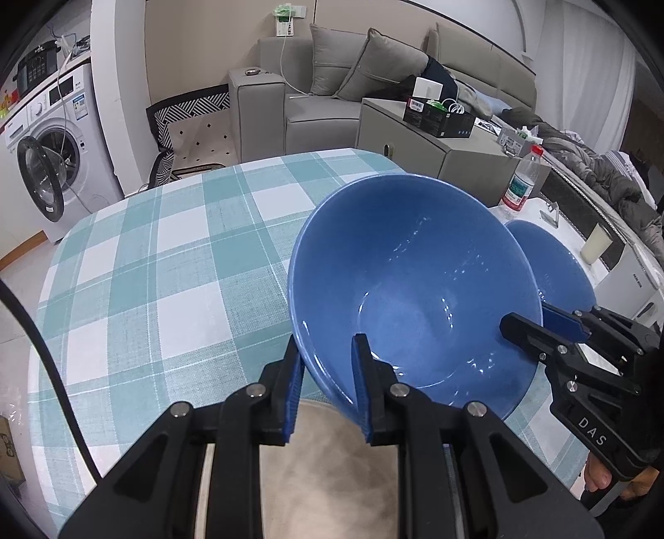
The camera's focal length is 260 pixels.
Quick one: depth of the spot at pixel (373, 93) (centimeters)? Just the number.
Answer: 106
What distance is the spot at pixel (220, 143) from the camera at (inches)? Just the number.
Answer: 57
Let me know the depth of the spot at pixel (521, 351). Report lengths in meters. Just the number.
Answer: 0.13
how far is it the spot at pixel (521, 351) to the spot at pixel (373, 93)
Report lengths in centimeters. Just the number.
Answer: 137
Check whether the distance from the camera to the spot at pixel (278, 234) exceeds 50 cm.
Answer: No
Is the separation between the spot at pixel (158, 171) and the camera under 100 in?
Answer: Yes
